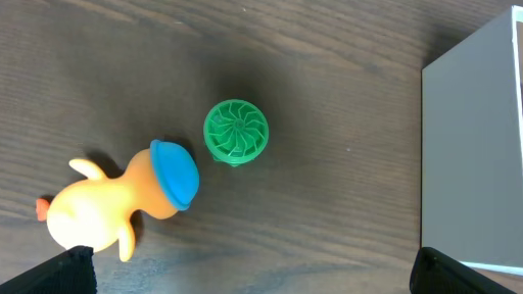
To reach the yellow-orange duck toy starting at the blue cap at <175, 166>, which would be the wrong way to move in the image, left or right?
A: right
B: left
A: right
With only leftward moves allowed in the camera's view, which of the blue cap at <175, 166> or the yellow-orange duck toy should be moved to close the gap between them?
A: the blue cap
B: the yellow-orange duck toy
A: the blue cap
